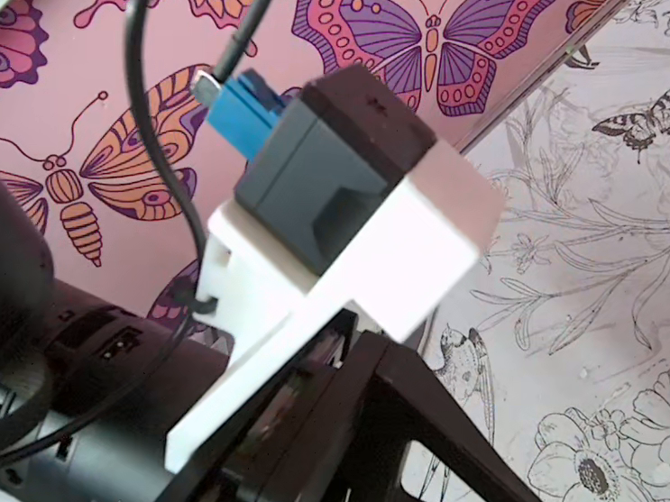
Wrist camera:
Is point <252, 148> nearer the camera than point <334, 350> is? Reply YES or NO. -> YES
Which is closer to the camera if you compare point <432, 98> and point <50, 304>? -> Point <50, 304> is in front.
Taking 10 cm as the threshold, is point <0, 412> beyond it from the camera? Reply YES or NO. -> YES
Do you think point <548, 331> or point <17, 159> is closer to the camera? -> Pretty sure it's point <548, 331>.
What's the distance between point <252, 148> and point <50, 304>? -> The distance is about 7.5 cm.
